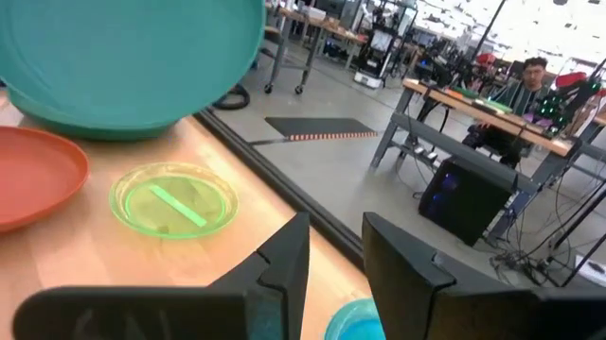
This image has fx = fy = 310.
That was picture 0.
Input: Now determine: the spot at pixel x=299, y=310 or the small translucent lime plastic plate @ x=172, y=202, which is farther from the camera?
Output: the small translucent lime plastic plate @ x=172, y=202
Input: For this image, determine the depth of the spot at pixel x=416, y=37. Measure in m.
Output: 5.39 metres
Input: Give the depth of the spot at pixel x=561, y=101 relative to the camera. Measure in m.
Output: 2.22 metres
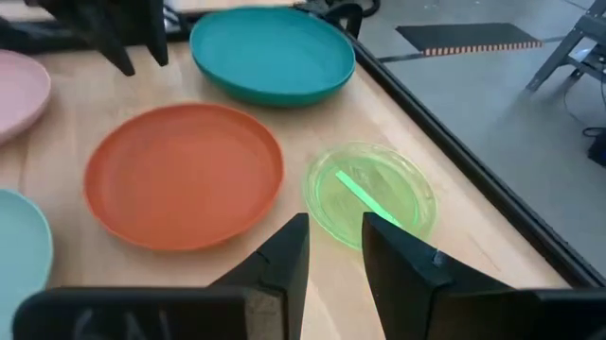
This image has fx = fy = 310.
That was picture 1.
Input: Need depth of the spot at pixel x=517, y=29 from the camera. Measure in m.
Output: 3.03 metres
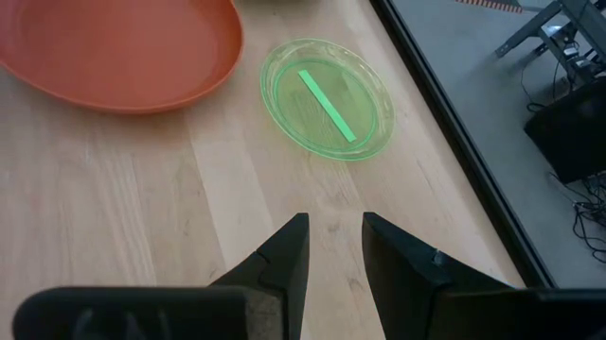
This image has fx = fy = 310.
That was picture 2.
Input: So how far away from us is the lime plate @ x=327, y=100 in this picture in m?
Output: 0.34 metres
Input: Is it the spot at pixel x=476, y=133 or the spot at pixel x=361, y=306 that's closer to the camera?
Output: the spot at pixel x=361, y=306
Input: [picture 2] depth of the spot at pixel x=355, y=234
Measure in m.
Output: 0.28 metres
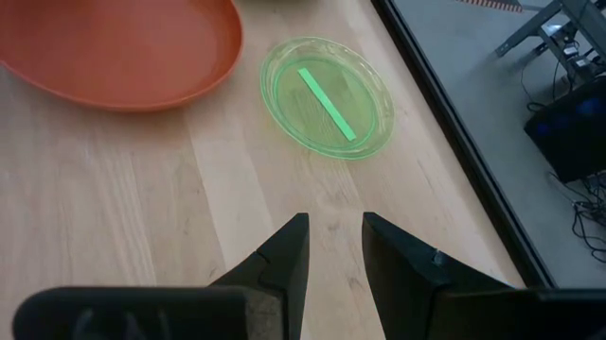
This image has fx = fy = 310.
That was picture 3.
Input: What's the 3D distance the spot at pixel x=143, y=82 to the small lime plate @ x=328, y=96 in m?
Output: 0.18 metres
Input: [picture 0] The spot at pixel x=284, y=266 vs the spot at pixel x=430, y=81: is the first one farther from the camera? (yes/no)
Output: no
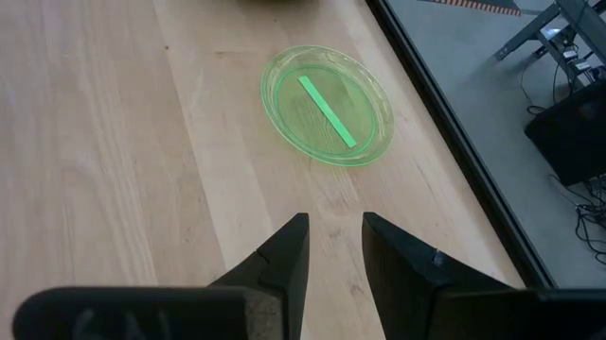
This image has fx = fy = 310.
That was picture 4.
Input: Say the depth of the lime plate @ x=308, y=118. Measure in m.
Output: 0.33 metres
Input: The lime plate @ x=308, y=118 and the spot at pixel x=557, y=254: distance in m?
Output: 1.98 metres
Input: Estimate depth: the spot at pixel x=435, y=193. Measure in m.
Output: 0.34 metres
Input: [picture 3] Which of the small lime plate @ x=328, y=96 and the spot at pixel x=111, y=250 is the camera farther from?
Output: the small lime plate @ x=328, y=96
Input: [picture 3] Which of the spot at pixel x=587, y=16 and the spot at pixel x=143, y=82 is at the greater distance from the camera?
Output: the spot at pixel x=587, y=16
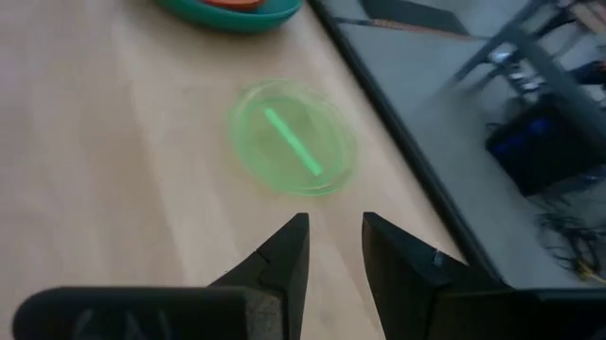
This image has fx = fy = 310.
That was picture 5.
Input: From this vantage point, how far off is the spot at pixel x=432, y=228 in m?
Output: 0.37 metres
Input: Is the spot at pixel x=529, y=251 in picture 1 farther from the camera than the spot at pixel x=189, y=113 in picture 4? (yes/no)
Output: yes
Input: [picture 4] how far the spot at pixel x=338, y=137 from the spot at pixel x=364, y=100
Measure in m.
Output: 0.07 metres
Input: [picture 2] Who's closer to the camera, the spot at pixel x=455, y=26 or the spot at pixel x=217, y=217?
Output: the spot at pixel x=217, y=217
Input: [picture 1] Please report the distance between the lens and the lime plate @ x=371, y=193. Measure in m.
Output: 0.37 metres
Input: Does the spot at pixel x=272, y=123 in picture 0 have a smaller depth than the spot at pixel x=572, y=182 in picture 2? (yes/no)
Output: no
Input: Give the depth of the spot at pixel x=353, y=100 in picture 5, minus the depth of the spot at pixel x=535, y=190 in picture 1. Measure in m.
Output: -1.20 metres
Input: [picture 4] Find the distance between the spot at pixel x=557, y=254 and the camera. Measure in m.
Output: 1.65 metres
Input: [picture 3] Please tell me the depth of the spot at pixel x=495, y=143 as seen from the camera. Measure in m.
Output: 1.88 metres
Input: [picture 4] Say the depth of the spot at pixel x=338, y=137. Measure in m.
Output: 0.33 metres
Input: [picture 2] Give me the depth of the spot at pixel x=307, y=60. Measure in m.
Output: 0.35 metres
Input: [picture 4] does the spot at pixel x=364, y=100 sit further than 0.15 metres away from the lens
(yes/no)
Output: yes
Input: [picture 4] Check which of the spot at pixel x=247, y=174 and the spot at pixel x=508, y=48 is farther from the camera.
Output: the spot at pixel x=508, y=48
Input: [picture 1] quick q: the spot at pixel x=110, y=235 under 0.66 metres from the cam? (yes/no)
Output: yes
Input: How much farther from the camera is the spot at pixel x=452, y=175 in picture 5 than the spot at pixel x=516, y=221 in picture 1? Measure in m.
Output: 1.51 metres
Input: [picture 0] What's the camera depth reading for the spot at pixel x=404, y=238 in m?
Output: 0.08 metres
